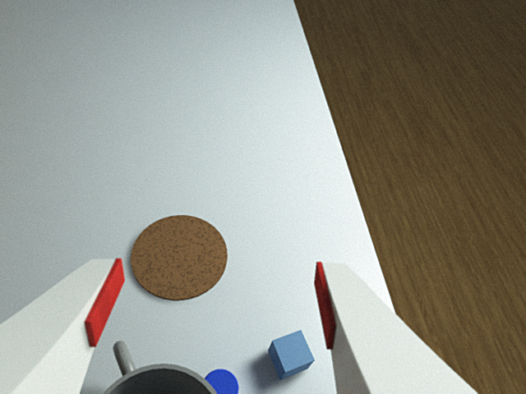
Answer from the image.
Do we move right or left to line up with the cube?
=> Right
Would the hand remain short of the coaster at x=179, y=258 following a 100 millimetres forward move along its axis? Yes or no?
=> Yes
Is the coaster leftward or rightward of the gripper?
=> Left
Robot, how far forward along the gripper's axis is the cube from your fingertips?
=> 144 millimetres
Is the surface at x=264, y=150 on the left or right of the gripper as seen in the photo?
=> Right
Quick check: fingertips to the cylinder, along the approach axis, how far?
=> 117 millimetres
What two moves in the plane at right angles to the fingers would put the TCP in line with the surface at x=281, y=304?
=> Right 36 millimetres / down 203 millimetres
